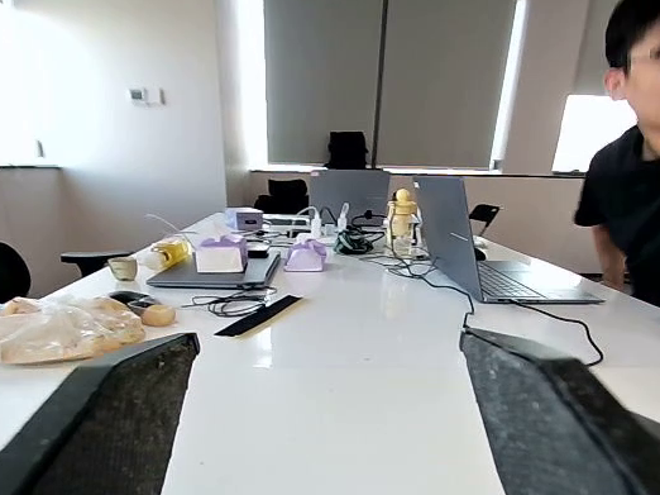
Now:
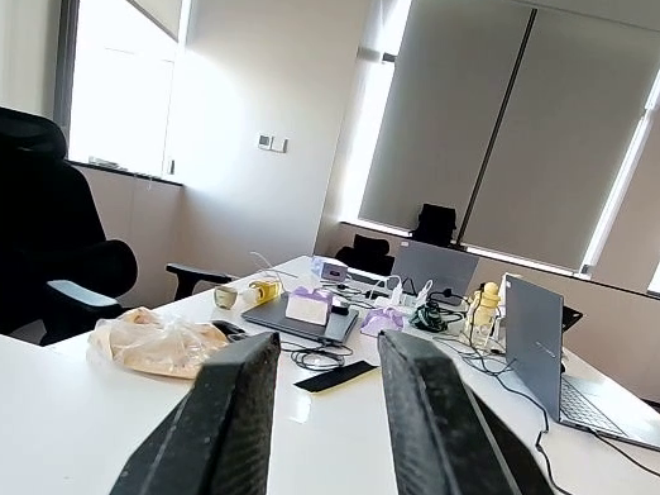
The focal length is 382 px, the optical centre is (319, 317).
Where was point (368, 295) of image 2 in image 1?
[289, 235]
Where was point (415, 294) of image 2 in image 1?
[335, 222]
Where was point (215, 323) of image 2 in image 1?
[113, 295]
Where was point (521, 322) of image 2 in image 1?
[435, 219]
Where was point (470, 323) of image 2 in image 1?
[391, 235]
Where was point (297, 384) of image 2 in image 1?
[218, 333]
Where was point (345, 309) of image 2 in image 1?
[264, 252]
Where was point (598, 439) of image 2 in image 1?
[520, 307]
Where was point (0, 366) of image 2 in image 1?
out of view
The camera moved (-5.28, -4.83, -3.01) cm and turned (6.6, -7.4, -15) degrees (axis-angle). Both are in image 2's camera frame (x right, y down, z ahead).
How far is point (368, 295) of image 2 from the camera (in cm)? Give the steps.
Same point in image 1: (289, 235)
Lens distortion: small
Without the rotation = (289, 235) rotated by (-6.6, 7.4, 15) degrees = (354, 281)
Shift in x = 354 - 368 = -14 px
Pixels from centre = 354 - 319 = 35 px
Depth = (focal length * move right - pixels from centre * move ahead) / shift = (382 * (-5.28) - 35 * (-3.01)) / (-14) = (-2016.96 - (-105.35)) / (-14) = -1911.61 / (-14) = 136.5 cm
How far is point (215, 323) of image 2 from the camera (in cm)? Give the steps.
Same point in image 1: (113, 295)
Lens distortion: small
Without the rotation = (113, 295) rotated by (-6.6, 7.4, 15) degrees = (180, 295)
Shift in x = 180 - 215 = -35 px
Pixels from centre = 180 - 319 = -139 px
Depth = (focal length * move right - pixels from centre * move ahead) / shift = (382 * (-5.28) - (-139) * (-3.01)) / (-35) = (-2016.96 - 418.39) / (-35) = -2435.35 / (-35) = 69.6 cm
